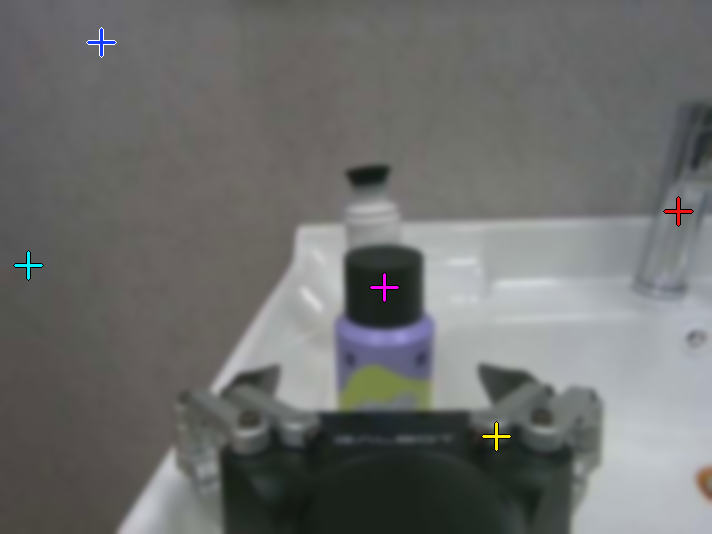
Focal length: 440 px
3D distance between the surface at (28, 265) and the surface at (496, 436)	24.8 inches
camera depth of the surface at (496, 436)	4.9 inches
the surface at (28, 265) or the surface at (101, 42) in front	the surface at (101, 42)
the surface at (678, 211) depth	16.7 inches
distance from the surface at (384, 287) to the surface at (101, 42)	19.1 inches
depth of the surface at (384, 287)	6.9 inches
